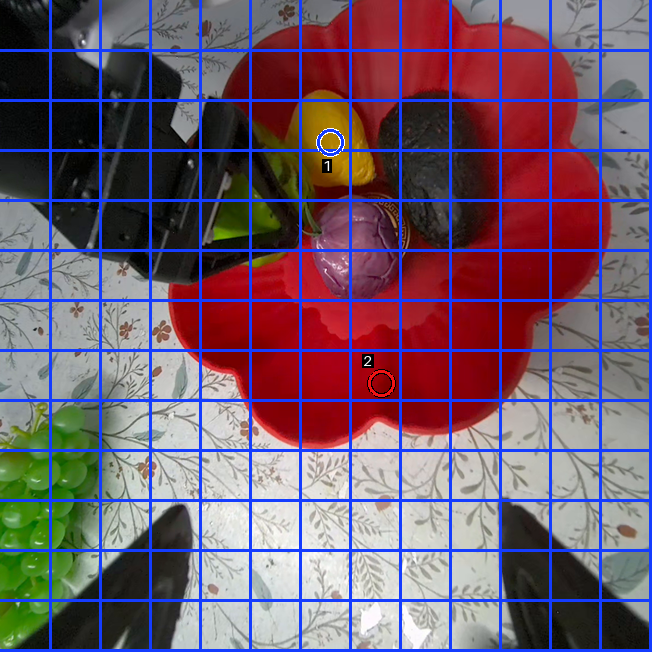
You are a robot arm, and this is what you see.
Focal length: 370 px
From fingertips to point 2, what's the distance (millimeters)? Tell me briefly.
Around 117 mm, I'd say.
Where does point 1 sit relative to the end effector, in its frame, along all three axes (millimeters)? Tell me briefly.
Approximately 8 mm left, 77 mm up and 182 mm forward.
